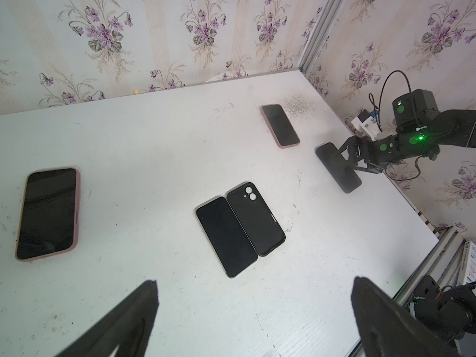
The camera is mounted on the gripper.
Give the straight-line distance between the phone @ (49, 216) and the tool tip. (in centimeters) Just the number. 43.2
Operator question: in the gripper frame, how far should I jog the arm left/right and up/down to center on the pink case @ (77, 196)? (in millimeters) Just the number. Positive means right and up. -331, -109
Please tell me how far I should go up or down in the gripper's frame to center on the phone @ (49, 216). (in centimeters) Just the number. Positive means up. -12.3
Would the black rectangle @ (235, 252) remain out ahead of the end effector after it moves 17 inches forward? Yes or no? no
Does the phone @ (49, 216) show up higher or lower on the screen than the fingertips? higher
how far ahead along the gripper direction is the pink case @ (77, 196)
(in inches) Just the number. 9.9
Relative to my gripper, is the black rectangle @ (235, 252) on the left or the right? left
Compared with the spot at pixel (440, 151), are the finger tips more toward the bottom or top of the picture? bottom
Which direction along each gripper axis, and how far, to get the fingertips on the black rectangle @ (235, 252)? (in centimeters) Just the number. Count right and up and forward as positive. -4.3, -22.0, 23.1
